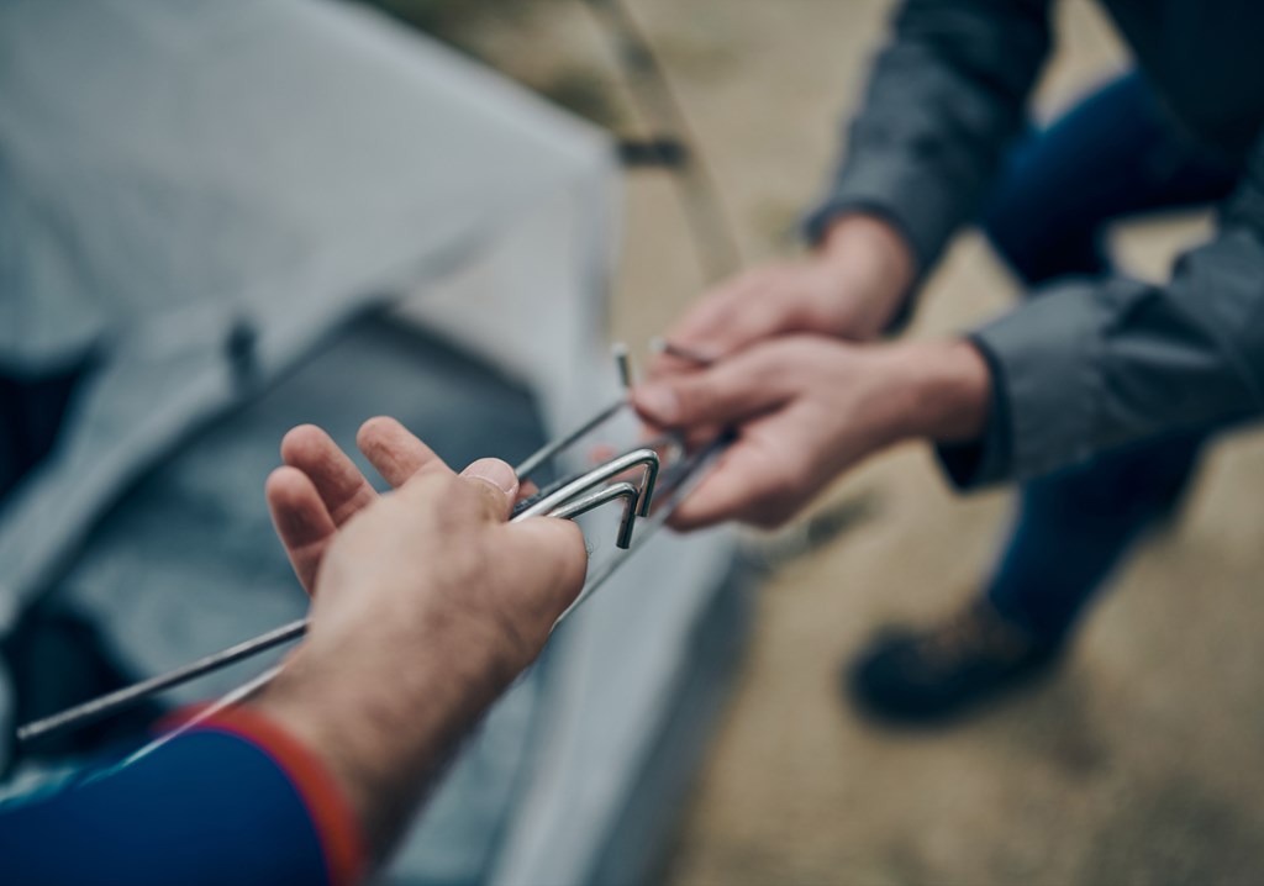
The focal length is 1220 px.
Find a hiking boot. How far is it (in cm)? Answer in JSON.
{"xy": [947, 666], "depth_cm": 140.1}
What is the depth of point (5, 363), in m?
1.28
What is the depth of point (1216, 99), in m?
0.93
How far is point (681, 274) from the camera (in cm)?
186.3
